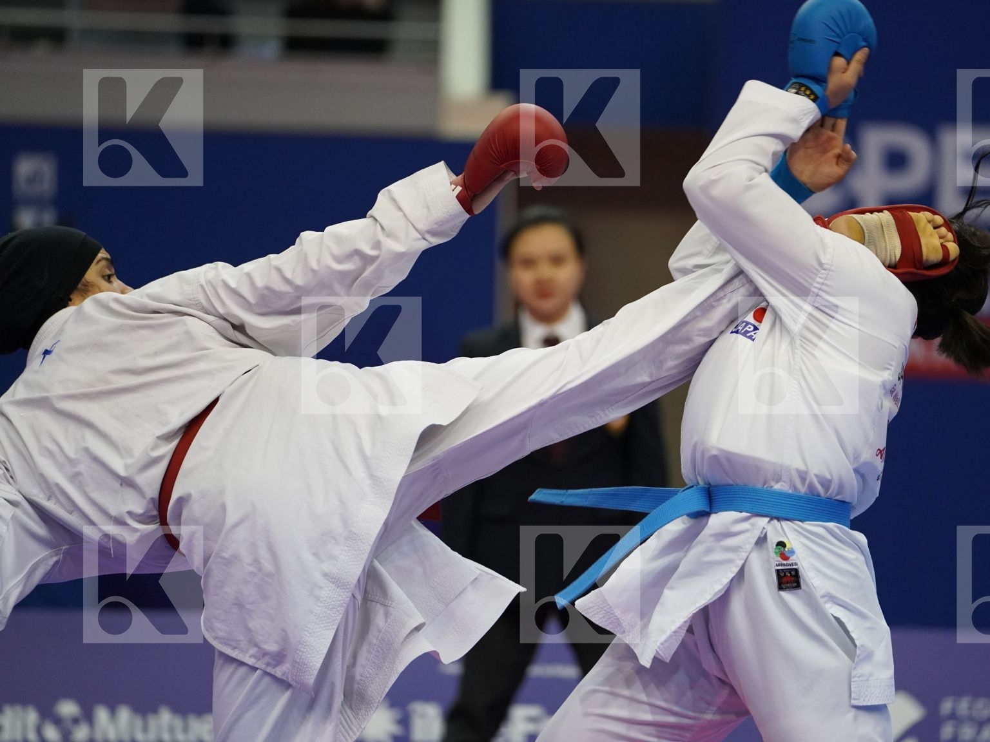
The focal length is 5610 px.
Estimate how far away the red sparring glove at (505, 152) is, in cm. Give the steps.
Endpoints: (455, 196), (568, 146)
Actual size ≈ 18.7 cm
Apparent size = √((568 − 455)² + (196 − 146)²) = 124 px
Distance from the camera = focal length × actual size / apparent size = 5610 × 18.7 / 124 = 846.0 cm
